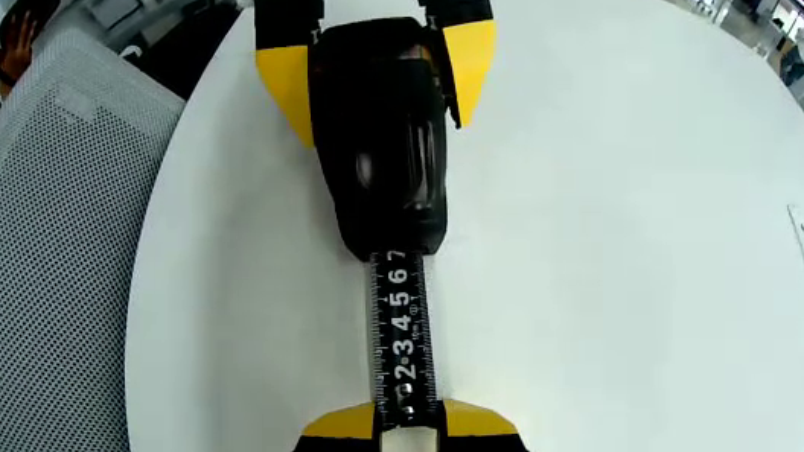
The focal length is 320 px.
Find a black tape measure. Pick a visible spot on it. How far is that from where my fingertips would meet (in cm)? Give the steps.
Where the fingertips would meet: pixel (421, 400), depth ≈ 12.5 cm
Black tape measure: pixel (405, 402), depth ≈ 11.3 cm
Forward = object depth - fingertip depth = 11.3 - 12.5 = -1.2 cm
Right of the fingertips ≈ -0.6 cm
Down from the fingertips ≈ -0.5 cm
Distance = sqrt(forward^2 + right^2 + down^2) = sqrt((-1.2)^2 + (-0.6)^2 + (-0.5)^2) = 1.4 cm
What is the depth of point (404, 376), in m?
0.12
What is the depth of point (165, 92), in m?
0.20
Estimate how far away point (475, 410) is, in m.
0.09
